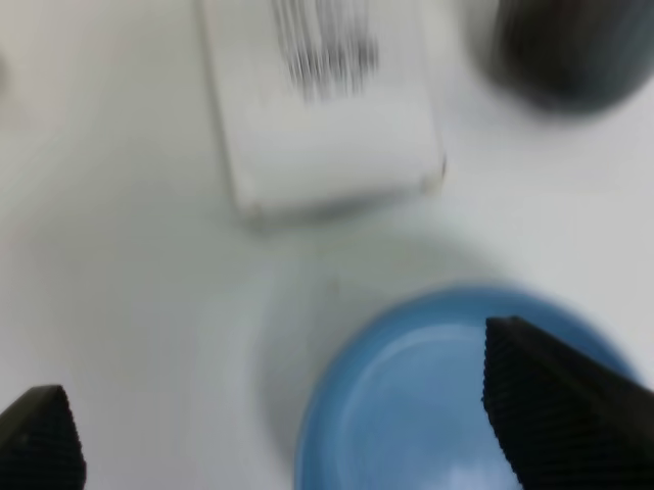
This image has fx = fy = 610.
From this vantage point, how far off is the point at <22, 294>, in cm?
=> 26.1
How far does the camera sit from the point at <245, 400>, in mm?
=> 251
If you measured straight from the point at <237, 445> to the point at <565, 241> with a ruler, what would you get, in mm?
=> 154
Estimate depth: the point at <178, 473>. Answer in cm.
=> 24.8
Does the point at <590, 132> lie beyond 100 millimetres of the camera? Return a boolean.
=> true
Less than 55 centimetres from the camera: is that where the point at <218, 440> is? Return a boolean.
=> true
